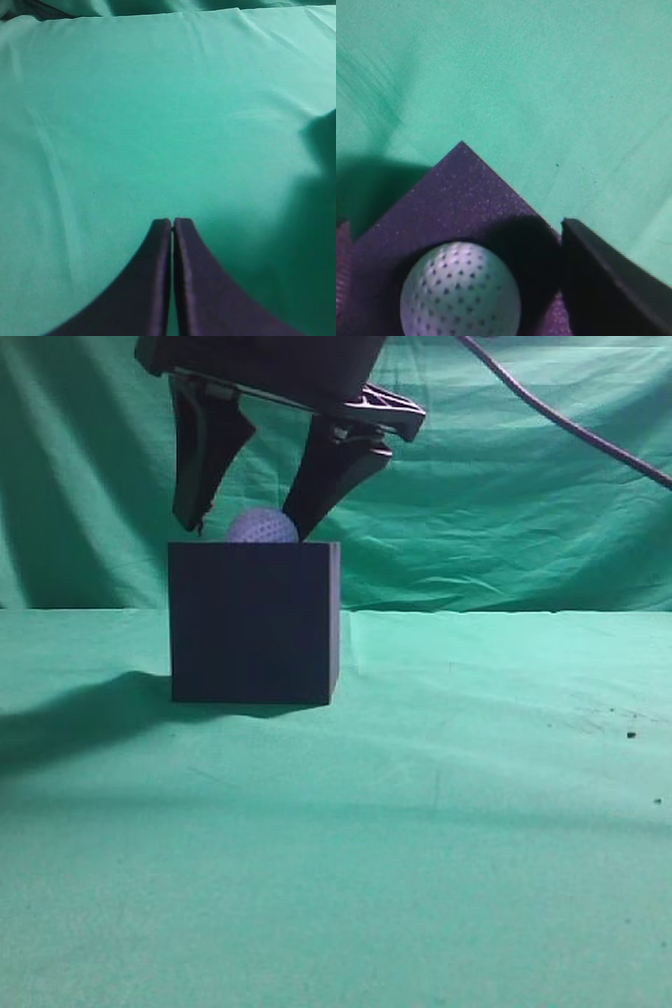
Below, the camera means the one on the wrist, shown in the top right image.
1. Which direction along each gripper axis, and how far, to get the fingertips on the ball located at x=461, y=289?
0.1 inches to the right / 0.8 inches down / 0.4 inches back.
